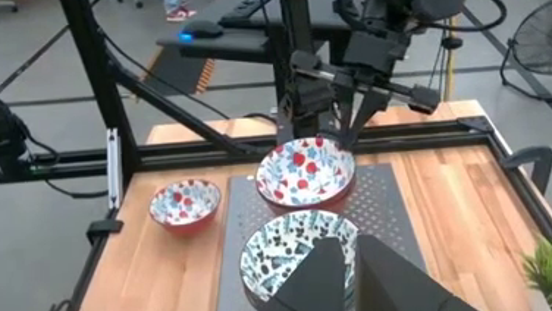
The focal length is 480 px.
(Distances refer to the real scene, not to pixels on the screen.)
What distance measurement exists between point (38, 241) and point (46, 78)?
178.0 cm

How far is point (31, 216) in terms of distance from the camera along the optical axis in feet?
7.434

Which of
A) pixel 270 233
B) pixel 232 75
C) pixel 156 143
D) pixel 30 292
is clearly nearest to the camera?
pixel 270 233

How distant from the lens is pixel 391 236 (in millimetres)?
570

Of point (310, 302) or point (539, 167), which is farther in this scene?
point (539, 167)

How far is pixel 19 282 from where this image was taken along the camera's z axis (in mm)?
1929

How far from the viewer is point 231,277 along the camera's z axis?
0.534 metres

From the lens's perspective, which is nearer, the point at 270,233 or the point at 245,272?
the point at 245,272

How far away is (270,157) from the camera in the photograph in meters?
0.600

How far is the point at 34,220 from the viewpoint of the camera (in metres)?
2.243

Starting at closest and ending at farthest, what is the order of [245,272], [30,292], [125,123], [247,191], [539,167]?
[245,272] < [247,191] < [539,167] < [125,123] < [30,292]

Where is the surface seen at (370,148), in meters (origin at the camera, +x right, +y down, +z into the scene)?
(0.194, -0.013, 0.959)

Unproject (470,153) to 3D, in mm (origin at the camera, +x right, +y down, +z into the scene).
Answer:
(387, -4, 923)

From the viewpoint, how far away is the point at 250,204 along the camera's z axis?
2.113 ft

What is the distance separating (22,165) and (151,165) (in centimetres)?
26.6

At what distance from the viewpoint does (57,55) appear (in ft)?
12.694

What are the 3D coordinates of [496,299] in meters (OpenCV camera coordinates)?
(0.309, 0.202, 0.638)

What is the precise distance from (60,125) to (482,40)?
2919mm

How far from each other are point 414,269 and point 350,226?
0.399 m

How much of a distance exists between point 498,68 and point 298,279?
335.4cm

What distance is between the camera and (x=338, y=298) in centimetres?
7.2

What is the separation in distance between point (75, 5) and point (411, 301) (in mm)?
836
